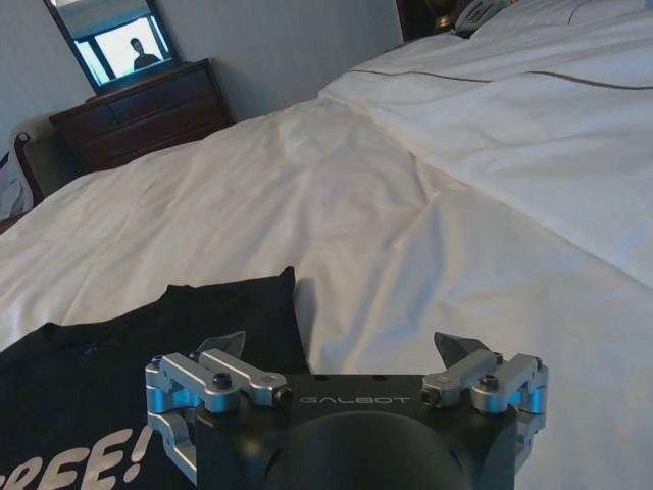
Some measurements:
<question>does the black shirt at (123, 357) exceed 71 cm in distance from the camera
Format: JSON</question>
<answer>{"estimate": false}</answer>
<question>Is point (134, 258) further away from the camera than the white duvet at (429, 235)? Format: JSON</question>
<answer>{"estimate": true}</answer>
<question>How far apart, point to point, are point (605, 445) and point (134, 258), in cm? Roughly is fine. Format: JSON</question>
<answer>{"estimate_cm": 66}</answer>
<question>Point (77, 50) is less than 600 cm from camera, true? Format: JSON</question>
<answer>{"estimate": true}</answer>
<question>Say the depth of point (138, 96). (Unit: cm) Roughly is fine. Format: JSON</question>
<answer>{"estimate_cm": 277}</answer>
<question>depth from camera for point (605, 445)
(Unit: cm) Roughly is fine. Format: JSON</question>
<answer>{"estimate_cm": 23}</answer>
